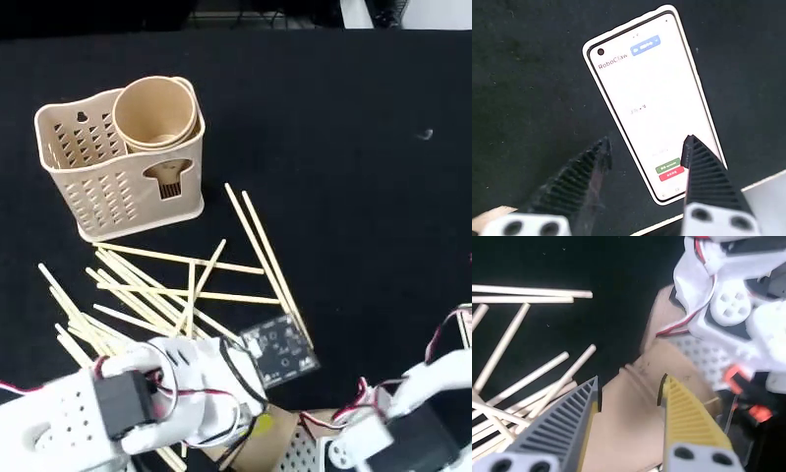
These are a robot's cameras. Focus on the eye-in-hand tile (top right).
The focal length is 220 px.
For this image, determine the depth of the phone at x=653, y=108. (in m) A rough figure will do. 0.19 metres
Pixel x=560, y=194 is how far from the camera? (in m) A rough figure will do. 0.09 metres
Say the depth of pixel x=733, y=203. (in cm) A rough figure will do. 8 centimetres
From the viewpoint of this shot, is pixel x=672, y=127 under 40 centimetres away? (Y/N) Y
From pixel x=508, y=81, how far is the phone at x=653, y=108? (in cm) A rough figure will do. 12 centimetres
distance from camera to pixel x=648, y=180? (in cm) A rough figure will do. 21 centimetres
